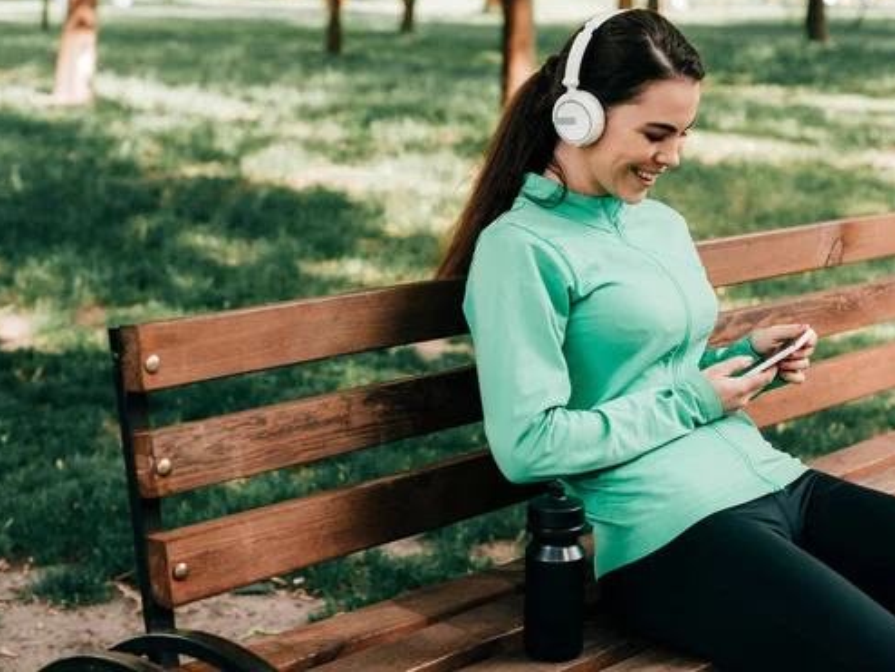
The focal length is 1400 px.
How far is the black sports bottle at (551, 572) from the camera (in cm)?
252.5
